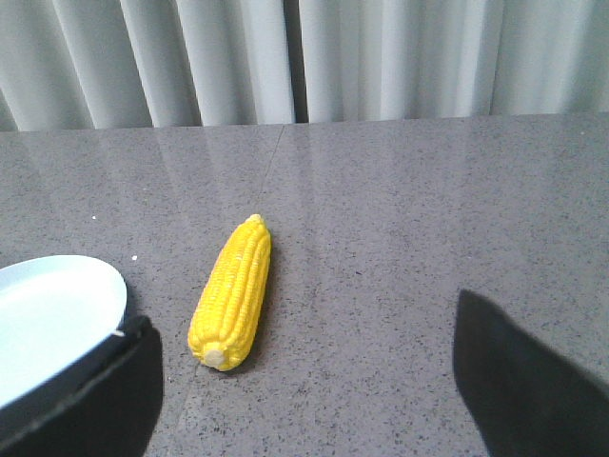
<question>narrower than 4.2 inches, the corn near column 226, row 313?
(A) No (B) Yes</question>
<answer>B</answer>
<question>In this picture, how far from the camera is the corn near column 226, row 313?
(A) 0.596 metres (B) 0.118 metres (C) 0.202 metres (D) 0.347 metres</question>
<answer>D</answer>
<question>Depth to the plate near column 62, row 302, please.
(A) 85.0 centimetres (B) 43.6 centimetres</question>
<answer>B</answer>
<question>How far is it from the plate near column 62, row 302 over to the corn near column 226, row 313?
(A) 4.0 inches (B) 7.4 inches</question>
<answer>B</answer>
